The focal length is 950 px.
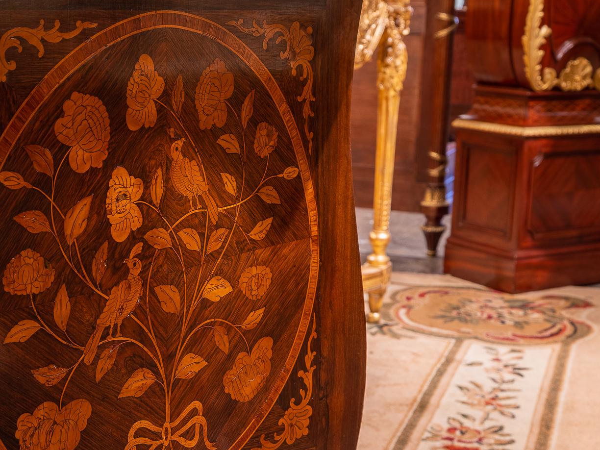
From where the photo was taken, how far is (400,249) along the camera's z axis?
411 cm

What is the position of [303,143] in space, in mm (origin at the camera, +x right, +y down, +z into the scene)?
(3, -83, 984)

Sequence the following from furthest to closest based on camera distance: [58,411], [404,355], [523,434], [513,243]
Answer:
[513,243] > [404,355] > [523,434] > [58,411]

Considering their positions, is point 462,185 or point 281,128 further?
point 462,185

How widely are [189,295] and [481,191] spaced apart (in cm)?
282

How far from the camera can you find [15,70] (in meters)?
0.71

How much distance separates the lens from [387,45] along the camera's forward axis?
2.87 meters

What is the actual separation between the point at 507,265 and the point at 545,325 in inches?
16.0

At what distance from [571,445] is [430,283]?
4.60ft

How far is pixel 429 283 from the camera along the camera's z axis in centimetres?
357

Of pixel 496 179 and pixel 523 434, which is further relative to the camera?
pixel 496 179

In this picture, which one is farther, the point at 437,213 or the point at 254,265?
the point at 437,213

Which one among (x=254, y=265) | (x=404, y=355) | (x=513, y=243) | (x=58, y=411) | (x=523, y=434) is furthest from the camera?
(x=513, y=243)

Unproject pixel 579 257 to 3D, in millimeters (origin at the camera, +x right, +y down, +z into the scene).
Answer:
(1042, 122, 3591)

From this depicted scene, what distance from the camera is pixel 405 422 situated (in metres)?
2.31

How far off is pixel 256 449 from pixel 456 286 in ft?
8.61

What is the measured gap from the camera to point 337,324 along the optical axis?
3.50 feet

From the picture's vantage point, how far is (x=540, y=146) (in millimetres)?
3398

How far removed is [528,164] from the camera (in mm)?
3386

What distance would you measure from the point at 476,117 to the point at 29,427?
302cm

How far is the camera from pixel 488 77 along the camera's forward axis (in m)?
3.52

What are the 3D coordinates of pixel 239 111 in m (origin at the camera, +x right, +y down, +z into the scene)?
(-0.06, -0.11, 0.90)

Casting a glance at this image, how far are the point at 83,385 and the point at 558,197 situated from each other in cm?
293
